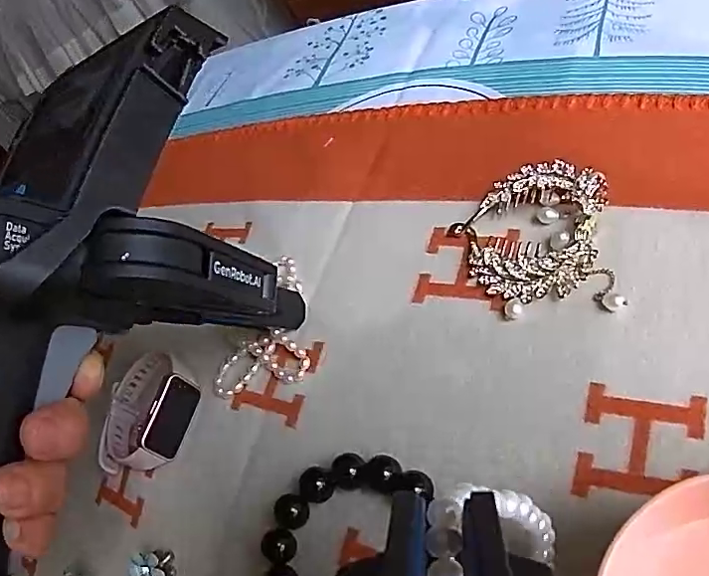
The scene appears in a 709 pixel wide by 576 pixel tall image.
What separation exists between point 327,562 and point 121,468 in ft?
0.505

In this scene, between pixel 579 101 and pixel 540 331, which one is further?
pixel 579 101

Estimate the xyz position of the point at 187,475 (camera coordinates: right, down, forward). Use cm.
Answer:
(-8.7, 9.2, 29.1)

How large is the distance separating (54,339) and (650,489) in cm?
20.7

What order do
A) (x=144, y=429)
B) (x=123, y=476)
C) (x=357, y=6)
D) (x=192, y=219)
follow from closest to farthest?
(x=144, y=429) < (x=123, y=476) < (x=192, y=219) < (x=357, y=6)

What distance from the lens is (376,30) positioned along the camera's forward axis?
453 millimetres

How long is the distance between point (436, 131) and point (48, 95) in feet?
0.687

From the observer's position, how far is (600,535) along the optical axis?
0.183m

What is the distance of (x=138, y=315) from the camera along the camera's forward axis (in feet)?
0.672

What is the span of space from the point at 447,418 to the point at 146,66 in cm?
17.5

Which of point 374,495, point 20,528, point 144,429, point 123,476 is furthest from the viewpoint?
point 123,476

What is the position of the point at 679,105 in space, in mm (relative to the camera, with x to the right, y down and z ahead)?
(160, -97, 267)

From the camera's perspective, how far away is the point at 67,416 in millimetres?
179

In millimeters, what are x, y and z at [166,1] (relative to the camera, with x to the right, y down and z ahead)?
(-454, -670, 1266)

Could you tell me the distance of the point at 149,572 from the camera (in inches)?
10.12

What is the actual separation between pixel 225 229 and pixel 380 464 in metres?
0.215

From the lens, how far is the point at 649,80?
0.950ft

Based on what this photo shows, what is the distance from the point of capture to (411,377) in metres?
0.258

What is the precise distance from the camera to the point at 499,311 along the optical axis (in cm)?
25.5

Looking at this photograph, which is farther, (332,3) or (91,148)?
(332,3)

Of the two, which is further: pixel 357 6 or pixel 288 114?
pixel 357 6

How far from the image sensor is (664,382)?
20.1 cm
